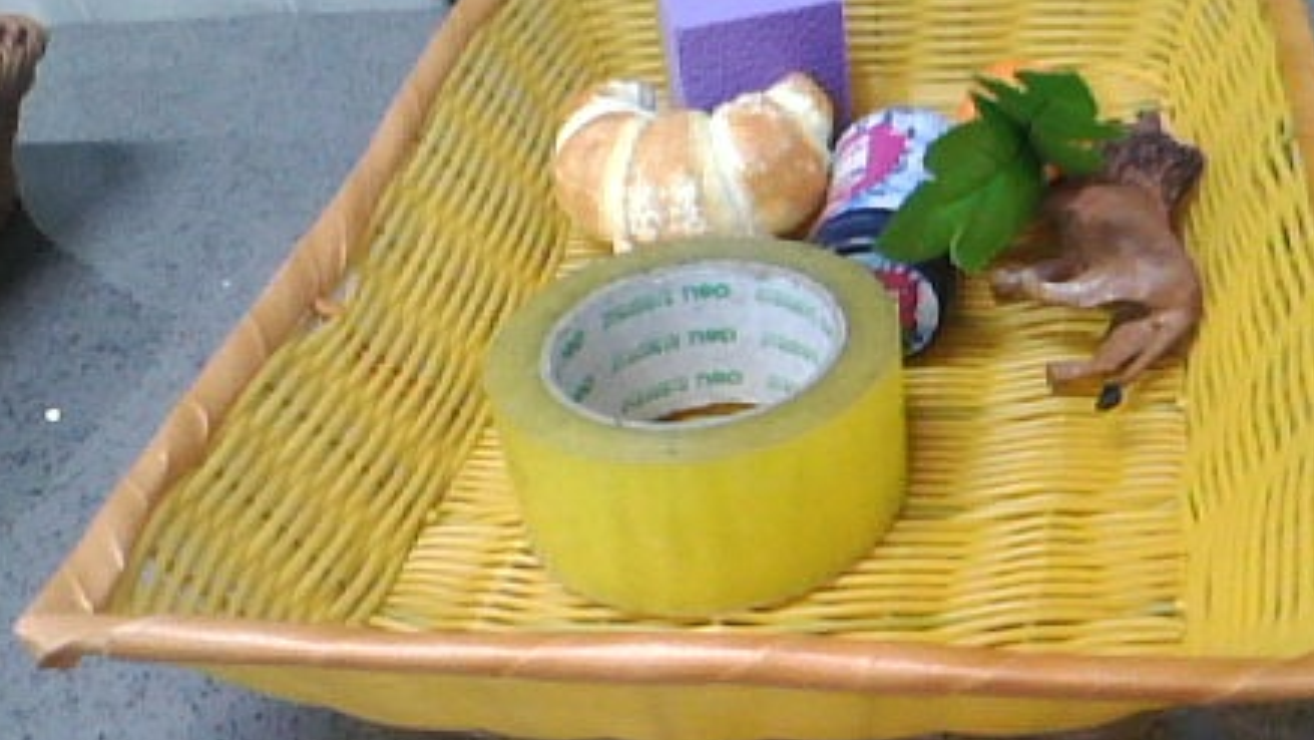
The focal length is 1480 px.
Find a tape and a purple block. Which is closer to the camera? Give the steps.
Tape: at (699, 395), depth ≈ 45.3 cm
Purple block: at (753, 13), depth ≈ 50.4 cm
Depths: 45.3 < 50.4
Closer to the camera: tape
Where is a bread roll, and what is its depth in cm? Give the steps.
Pixel: (644, 169)
Edges: (554, 168), (827, 155)
Size in the image = √((827 - 554)² + (168 - 155)²) = 273 px
Real size ≈ 9.4 cm
Distance = focal length · real size / size in the image = 1480 · 9.4 / 273 = 51.0 cm
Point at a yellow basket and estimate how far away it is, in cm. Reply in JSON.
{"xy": [1207, 539], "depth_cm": 37.4}
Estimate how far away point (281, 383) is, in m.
0.402
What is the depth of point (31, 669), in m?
0.403
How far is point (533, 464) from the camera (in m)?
0.371
